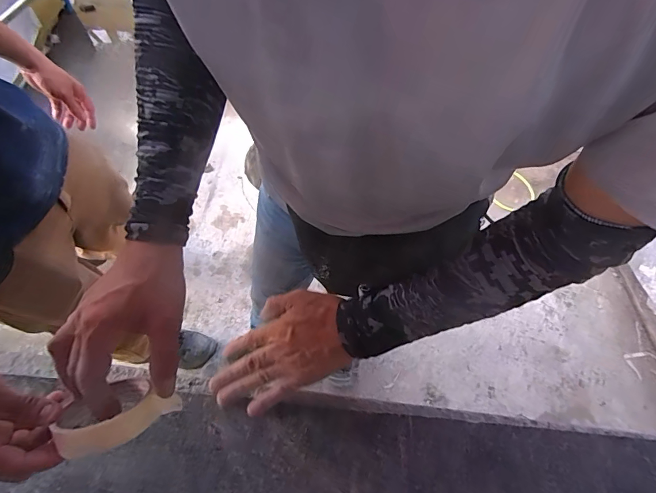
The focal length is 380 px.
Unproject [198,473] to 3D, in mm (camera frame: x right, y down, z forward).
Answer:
(-140, 244, 412)

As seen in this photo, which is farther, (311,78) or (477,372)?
(477,372)

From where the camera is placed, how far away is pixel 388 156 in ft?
0.956

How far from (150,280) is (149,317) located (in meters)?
0.032

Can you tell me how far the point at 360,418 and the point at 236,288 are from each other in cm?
104.0

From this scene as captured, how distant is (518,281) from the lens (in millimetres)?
330

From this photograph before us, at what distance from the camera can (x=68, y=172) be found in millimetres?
704

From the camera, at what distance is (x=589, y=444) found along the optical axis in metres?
0.445

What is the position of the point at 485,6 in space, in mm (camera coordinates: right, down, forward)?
(64, -97, 156)

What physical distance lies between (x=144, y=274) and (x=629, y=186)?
0.353m

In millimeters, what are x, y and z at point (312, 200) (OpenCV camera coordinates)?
(-16, -46, 388)

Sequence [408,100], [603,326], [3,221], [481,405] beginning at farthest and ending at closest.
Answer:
1. [603,326]
2. [481,405]
3. [3,221]
4. [408,100]

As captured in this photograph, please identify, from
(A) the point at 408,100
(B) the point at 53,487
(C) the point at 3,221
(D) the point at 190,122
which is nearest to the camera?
(A) the point at 408,100

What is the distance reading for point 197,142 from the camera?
364mm

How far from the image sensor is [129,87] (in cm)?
211.8

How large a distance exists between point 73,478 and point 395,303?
15.19 inches

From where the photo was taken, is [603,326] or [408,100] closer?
[408,100]

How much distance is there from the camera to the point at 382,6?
0.178 meters

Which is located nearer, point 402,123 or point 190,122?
point 402,123

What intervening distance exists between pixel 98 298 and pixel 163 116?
0.167 meters

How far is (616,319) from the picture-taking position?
4.720 feet

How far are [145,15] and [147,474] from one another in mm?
449

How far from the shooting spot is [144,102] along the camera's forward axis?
34.2 centimetres
